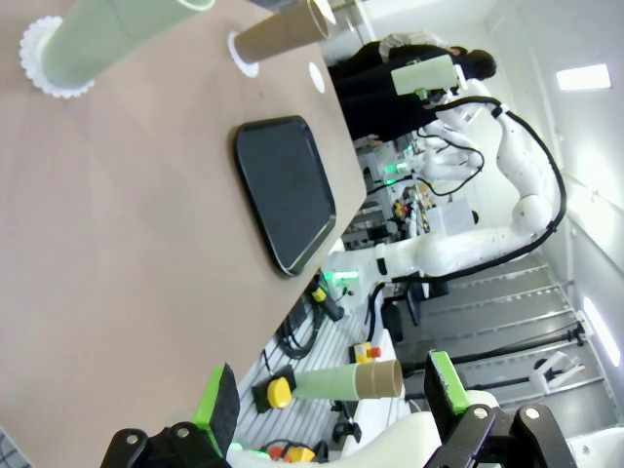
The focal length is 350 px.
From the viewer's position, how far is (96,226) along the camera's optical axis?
28.3 cm

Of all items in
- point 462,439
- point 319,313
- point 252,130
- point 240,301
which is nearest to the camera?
point 462,439

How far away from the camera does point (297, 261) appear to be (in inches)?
24.56

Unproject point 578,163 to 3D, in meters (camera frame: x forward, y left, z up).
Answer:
(2.915, -2.810, 0.803)

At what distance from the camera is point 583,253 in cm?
321.5

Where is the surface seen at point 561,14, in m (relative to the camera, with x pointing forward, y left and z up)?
(2.247, -2.380, 2.144)

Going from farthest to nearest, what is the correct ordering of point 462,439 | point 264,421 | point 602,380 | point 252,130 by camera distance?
point 602,380 > point 264,421 > point 252,130 > point 462,439

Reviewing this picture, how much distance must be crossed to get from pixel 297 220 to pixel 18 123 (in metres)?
0.506

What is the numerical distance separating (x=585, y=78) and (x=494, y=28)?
6.678 ft

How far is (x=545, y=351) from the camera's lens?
3.013m

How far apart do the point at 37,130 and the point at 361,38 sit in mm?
3995

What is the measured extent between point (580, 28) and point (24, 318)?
3.760 metres

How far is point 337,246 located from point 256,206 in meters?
0.717

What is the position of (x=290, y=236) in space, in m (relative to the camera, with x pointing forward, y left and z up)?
(0.623, 0.036, 0.006)

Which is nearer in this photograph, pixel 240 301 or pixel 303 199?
pixel 240 301

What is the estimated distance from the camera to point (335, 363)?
1046 mm

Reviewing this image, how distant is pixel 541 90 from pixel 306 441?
4.240 m

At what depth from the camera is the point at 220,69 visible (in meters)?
0.519

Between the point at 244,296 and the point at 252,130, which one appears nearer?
the point at 244,296

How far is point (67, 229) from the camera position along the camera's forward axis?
254 mm

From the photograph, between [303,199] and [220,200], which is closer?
[220,200]

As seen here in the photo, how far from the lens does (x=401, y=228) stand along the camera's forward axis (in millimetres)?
2715

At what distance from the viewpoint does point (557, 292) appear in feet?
12.175
